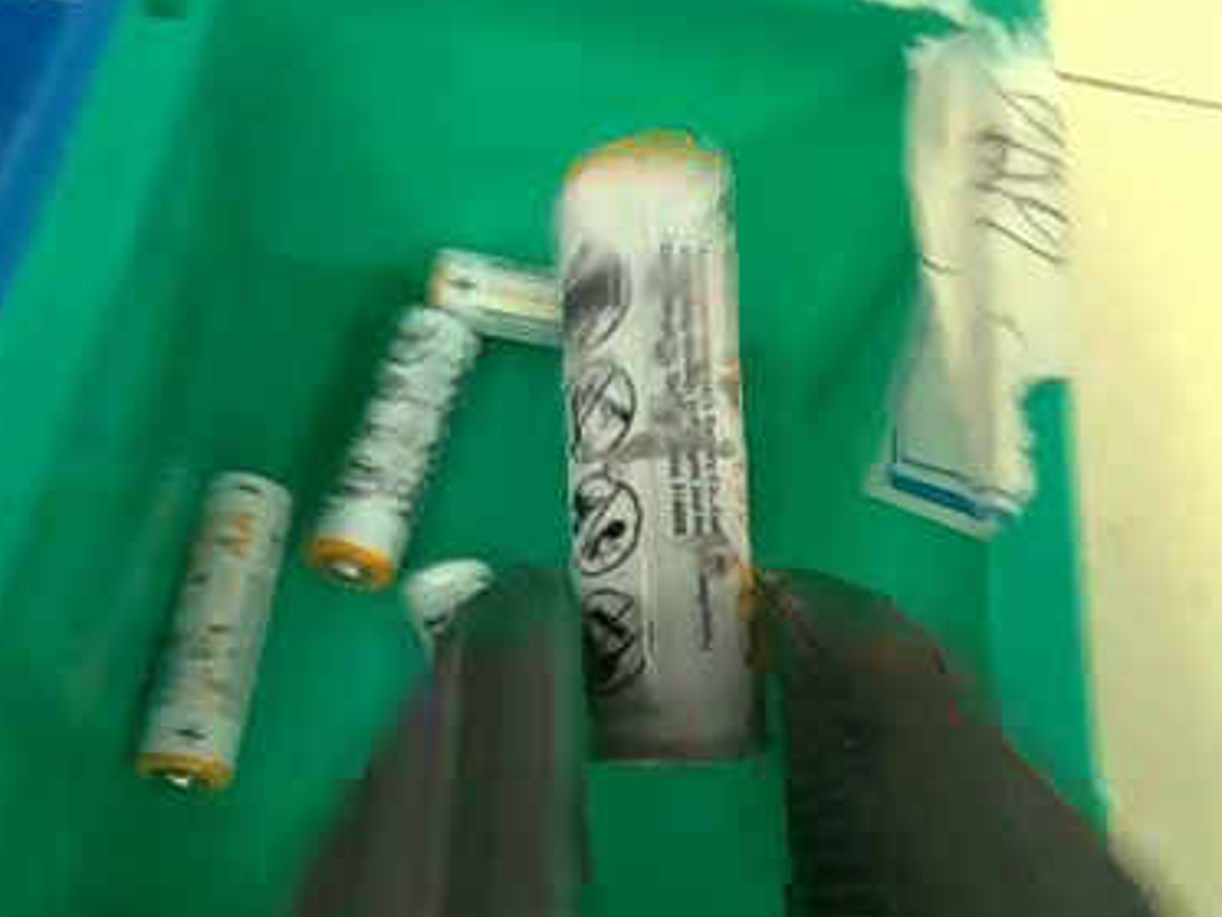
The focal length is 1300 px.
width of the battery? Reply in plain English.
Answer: About 15 millimeters across.
